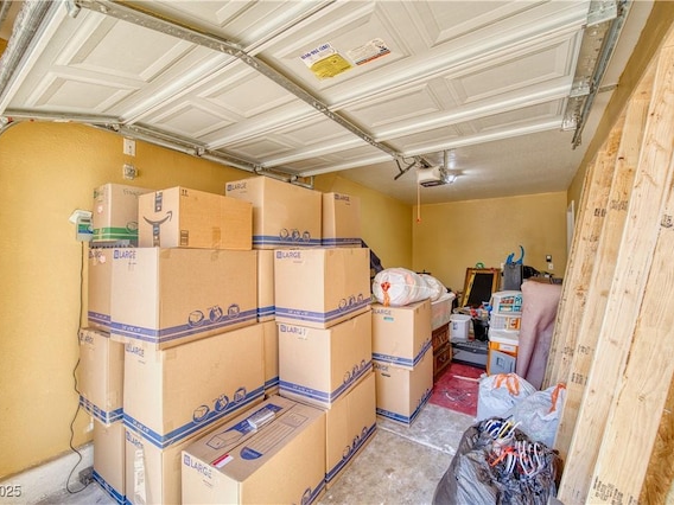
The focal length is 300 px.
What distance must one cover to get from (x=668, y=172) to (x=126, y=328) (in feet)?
7.48

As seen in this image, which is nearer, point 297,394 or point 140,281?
point 140,281

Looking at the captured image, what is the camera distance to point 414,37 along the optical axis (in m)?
1.19

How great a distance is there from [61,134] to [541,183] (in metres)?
5.39

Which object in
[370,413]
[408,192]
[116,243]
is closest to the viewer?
[116,243]

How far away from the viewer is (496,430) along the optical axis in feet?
4.90

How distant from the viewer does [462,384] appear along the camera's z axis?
3.02m

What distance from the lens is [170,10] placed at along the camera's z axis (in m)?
1.02

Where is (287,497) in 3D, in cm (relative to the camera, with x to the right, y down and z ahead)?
(-23, 116, 139)

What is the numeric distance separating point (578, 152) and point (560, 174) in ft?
3.28

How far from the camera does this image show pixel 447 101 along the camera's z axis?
169 cm

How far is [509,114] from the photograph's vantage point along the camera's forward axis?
73.3 inches

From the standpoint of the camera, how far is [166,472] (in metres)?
1.35

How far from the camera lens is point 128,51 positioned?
1185mm

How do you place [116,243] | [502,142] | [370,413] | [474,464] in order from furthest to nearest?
[502,142] → [370,413] → [116,243] → [474,464]

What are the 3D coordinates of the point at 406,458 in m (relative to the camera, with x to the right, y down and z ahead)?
(0.45, 1.35, 1.95)

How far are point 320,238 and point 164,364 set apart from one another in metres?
1.58

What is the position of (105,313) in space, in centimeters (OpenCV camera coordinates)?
(-138, 36, 174)

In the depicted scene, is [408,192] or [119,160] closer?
[119,160]

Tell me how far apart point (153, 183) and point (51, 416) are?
1.59 m

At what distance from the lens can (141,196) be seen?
5.60ft

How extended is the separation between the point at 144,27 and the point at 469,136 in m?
2.06
